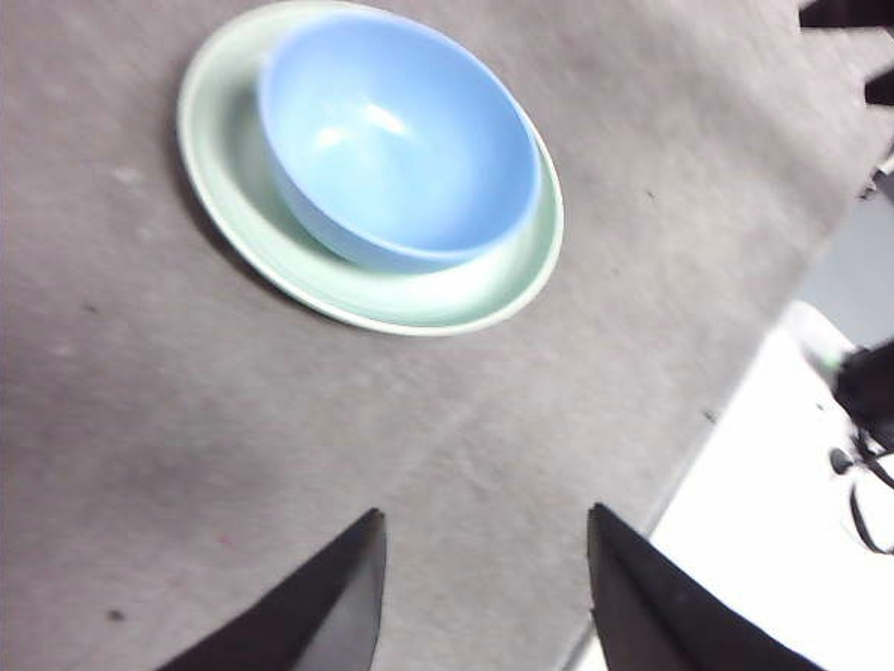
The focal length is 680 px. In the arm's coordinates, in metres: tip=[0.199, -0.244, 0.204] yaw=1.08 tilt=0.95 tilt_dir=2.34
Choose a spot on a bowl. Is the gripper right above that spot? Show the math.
Bowl: at (398, 139)
Spot straight below the gripper: (308, 654)
Offset right in the picture ≈ 0.013 m
Offset up in the picture ≈ 0.269 m
Picture right, in the arm's axes = (cos(yaw), sin(yaw)) = (cos(1.08), sin(1.08)) = (0.471, 0.882)
Picture up, in the arm's axes = (-sin(yaw), cos(yaw)) = (-0.882, 0.471)
Move = offset right × picture right + offset up × picture up = 0.013 × (0.471, 0.882) + 0.269 × (-0.882, 0.471) = (-0.231, 0.138) m
New position = tip + move = (0.199, -0.244) + (-0.231, 0.138) = (-0.032, -0.106) m
Length of the move = √((-0.231)² + 0.138²) = 0.269 m
Lined up (within 0.02 m)? 0.269 ≥ 0.02, so no
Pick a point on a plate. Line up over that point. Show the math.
Plate: at (450, 294)
Spot straight below the gripper: (308, 654)
Offset right in the picture ≈ 0.051 m
Offset up in the picture ≈ 0.180 m
Picture right, in the arm's axes = (cos(yaw), sin(yaw)) = (cos(1.08), sin(1.08)) = (0.471, 0.882)
Picture up, in the arm's axes = (-sin(yaw), cos(yaw)) = (-0.882, 0.471)
Move = offset right × picture right + offset up × picture up = 0.051 × (0.471, 0.882) + 0.180 × (-0.882, 0.471) = (-0.135, 0.130) m
New position = tip + move = (0.199, -0.244) + (-0.135, 0.130) = (0.064, -0.114) m
Length of the move = √((-0.135)² + 0.130²) = 0.187 m
Lined up already (within 0.02 m)? 0.187 ≥ 0.02, so no
